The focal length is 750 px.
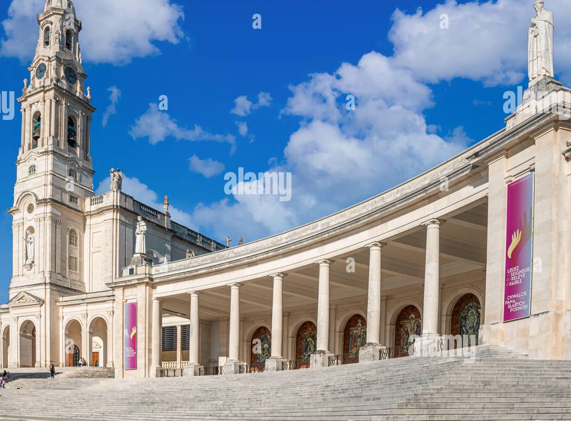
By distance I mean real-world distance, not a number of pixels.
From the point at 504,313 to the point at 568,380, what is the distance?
767 centimetres

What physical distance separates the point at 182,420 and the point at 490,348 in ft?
38.3

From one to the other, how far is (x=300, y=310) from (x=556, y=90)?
33776 millimetres

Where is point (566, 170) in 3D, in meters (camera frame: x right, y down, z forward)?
(10.12, -1.45, 27.36)

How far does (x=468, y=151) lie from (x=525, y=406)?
16074 millimetres

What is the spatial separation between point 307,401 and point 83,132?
56.2m

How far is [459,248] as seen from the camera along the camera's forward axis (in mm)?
41090

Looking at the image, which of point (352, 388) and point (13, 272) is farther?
point (13, 272)

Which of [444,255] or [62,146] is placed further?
[62,146]

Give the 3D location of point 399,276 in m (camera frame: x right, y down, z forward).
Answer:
(7.25, 4.19, 47.88)

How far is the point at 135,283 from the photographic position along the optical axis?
180 feet

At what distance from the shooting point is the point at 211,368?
2298 inches

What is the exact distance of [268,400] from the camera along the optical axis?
28867 mm

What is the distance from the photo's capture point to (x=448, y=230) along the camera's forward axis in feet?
124

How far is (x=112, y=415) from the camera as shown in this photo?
31984mm

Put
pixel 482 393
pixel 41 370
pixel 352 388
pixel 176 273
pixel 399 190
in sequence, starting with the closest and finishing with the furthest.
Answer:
pixel 482 393 → pixel 352 388 → pixel 399 190 → pixel 176 273 → pixel 41 370

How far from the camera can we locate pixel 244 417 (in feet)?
84.7

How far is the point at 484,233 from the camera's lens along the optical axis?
126 feet

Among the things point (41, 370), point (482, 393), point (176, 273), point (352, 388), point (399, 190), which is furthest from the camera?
point (41, 370)

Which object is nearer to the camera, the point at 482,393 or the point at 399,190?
the point at 482,393

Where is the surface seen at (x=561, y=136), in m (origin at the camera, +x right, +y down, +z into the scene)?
(9.92, -2.66, 27.35)

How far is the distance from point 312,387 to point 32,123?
2128 inches

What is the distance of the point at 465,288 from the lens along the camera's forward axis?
4421 cm
